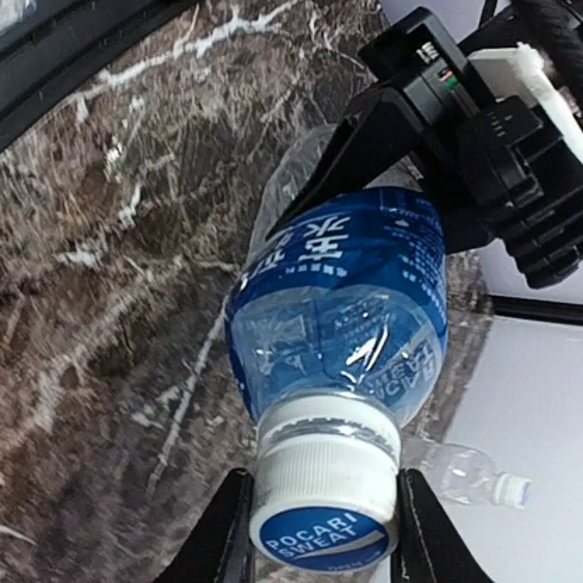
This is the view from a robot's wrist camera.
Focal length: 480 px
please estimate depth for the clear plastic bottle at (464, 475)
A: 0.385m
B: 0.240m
A

